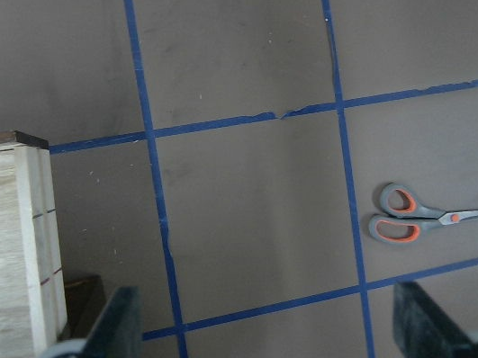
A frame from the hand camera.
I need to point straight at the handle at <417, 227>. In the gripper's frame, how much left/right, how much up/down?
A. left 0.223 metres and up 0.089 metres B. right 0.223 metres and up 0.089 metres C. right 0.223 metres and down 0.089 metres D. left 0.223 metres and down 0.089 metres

C. right 0.223 metres and down 0.089 metres

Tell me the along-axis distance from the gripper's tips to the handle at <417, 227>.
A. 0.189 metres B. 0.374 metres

B. 0.374 metres

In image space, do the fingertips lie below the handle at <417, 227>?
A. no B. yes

B. yes

